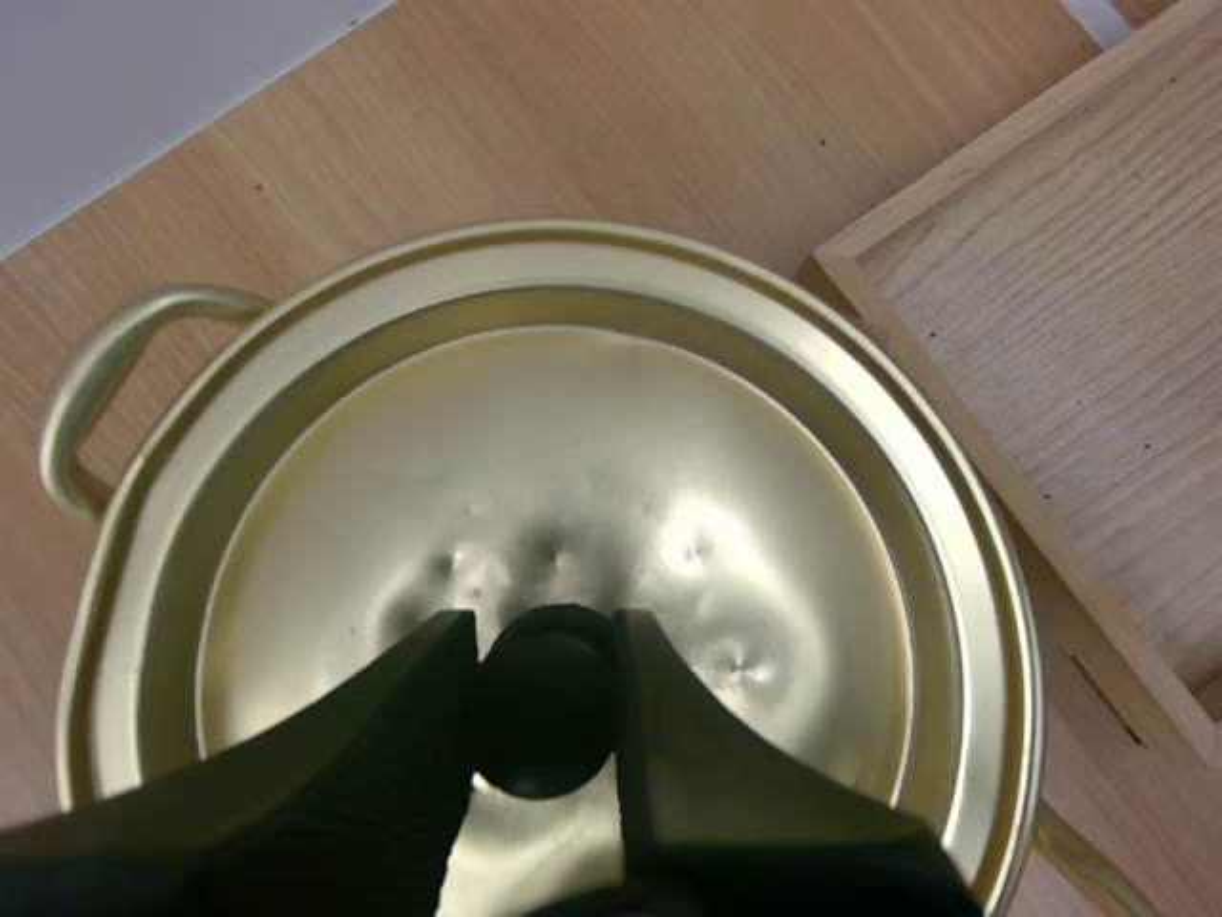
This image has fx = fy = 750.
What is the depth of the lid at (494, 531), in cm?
13.7
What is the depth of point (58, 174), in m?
0.23
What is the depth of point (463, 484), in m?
0.14
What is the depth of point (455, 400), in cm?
14.4
